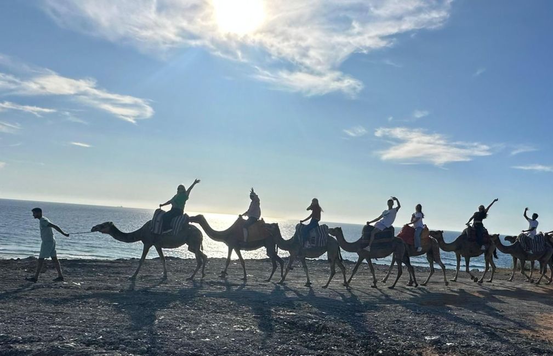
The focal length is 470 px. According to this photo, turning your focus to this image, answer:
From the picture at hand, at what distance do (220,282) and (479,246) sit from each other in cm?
1188

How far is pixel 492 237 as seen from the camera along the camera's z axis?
72.1 feet

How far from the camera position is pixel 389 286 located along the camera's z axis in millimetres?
18109

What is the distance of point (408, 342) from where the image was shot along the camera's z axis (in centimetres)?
903

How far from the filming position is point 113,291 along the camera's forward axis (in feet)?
40.7

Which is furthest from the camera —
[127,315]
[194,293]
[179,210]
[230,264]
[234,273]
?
[230,264]

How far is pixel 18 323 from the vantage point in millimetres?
8461

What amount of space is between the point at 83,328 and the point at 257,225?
9.50 m

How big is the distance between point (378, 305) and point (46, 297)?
8.40 metres

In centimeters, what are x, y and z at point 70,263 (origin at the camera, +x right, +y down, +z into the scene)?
(-869, 360, 1997)

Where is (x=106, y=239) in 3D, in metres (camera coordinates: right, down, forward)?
(-22.99, 8.32, 63.72)

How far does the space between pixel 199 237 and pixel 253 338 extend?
8.85 meters

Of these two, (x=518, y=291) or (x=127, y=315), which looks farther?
(x=518, y=291)

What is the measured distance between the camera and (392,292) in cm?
1622

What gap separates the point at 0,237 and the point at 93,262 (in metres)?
37.3

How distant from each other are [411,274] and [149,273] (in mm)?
10055

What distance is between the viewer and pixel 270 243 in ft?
57.4

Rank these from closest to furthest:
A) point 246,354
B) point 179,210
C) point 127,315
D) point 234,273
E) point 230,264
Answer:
1. point 246,354
2. point 127,315
3. point 179,210
4. point 234,273
5. point 230,264

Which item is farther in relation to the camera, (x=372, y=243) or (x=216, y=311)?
(x=372, y=243)

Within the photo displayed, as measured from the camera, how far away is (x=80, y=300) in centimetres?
1073

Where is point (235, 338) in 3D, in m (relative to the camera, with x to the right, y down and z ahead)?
(-0.74, 2.87, 8.45)

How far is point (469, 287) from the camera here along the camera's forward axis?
1920cm

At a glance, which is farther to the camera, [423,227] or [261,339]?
[423,227]
